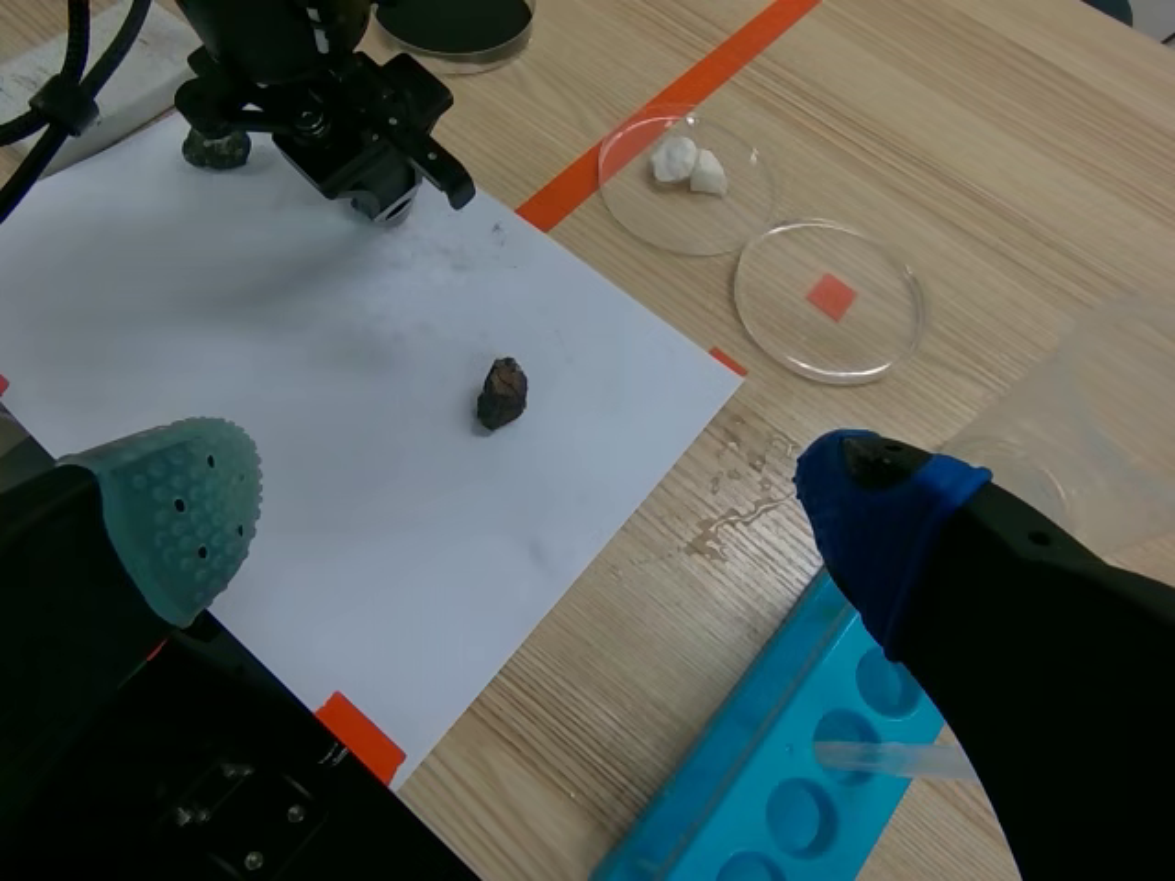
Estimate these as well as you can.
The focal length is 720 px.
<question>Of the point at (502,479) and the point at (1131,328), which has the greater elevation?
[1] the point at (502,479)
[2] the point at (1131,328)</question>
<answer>[2]</answer>
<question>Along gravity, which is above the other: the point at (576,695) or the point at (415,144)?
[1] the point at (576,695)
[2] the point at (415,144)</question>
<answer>[2]</answer>
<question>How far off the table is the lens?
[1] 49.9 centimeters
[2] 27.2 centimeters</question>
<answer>[2]</answer>
